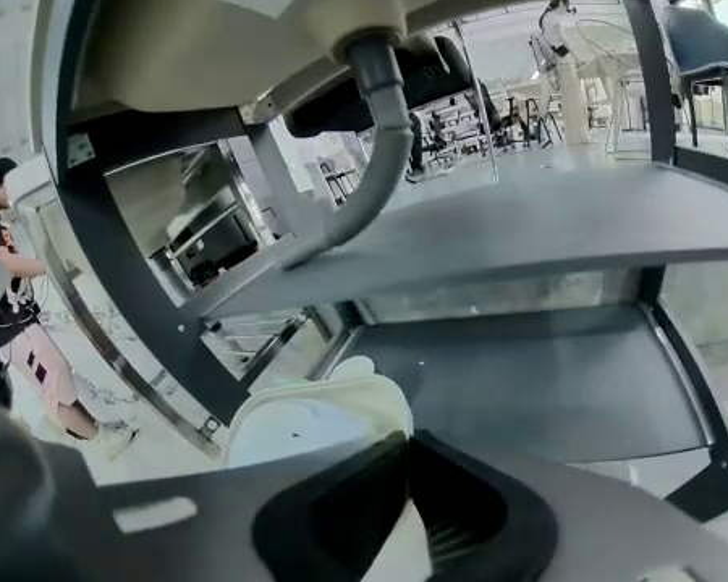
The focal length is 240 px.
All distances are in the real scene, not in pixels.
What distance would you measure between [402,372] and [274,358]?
0.329m

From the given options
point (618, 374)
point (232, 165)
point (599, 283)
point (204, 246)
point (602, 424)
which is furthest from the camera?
point (204, 246)

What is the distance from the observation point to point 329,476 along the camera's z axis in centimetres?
6.5

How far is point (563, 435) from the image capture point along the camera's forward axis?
200 mm

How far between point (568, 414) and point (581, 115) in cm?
284.7

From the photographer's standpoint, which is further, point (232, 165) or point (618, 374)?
point (232, 165)

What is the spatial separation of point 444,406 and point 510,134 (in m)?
3.986

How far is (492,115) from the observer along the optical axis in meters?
2.622

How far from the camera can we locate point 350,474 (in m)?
0.067

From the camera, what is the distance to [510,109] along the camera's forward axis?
8.372 feet

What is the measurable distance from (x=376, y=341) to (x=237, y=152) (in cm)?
97.5

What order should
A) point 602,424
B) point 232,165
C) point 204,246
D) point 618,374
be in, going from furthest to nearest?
point 204,246, point 232,165, point 618,374, point 602,424

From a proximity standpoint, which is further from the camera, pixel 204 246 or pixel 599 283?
pixel 204 246

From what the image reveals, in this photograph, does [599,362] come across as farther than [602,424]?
Yes

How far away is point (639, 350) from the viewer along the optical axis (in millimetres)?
214

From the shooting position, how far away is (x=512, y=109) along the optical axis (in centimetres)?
252.5

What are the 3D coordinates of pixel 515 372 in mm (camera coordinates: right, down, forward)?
(227, 125, 310)

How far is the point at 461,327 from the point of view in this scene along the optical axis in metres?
0.457

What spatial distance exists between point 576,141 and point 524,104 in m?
1.136

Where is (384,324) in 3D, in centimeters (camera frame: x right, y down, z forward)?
(4.9, 8.2, 59.5)

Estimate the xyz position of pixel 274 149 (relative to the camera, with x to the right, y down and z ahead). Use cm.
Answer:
(-18.6, -28.0, 45.5)

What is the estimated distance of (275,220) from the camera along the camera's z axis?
3.433 feet

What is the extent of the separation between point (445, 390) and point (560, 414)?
174 mm
